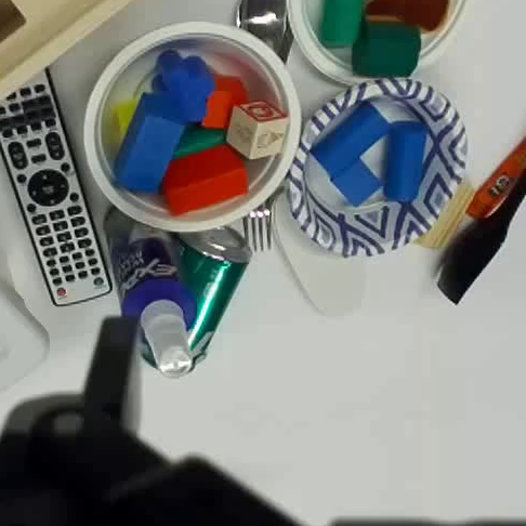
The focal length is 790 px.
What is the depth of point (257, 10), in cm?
58.0
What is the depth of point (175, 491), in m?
0.093
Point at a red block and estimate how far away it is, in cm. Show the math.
Position in the image: (204, 181)
Edge pixels: (164, 191), (245, 167)
Size in the image = sqrt((245 - 164)^2 + (191 - 167)^2) = 84 px
True size: about 6.1 cm
Distance from the camera = focal length * true size / size in the image = 790 * 6.1 / 84 = 57.4 cm
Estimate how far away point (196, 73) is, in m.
0.548
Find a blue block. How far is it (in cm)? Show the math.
Position in the image: (156, 127)
Edge pixels: (130, 189), (168, 98)
Size in the image = sqrt((168 - 130)^2 + (189 - 98)^2) = 99 px
True size: about 6.8 cm
Distance from the camera = focal length * true size / size in the image = 790 * 6.8 / 99 = 54.3 cm
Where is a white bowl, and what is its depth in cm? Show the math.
Position in the image: (237, 56)
Edge pixels: (158, 227), (225, 26)
Size in the image = sqrt((225 - 158)^2 + (227 - 26)^2) = 212 px
True size: about 15.0 cm
Distance from the camera = focal length * true size / size in the image = 790 * 15.0 / 212 = 55.9 cm
